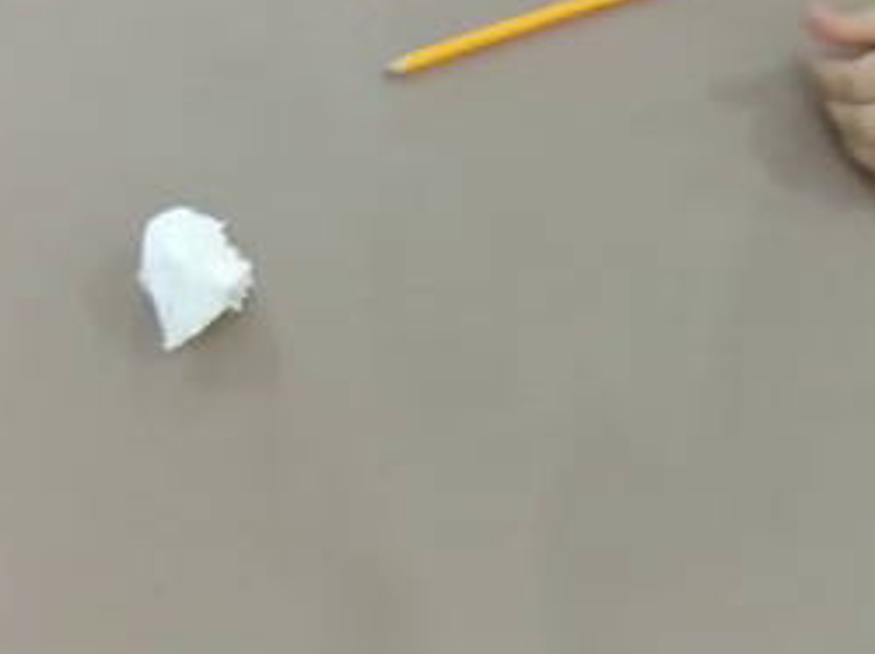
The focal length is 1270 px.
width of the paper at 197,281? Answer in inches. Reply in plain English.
Maybe 1.6 in.
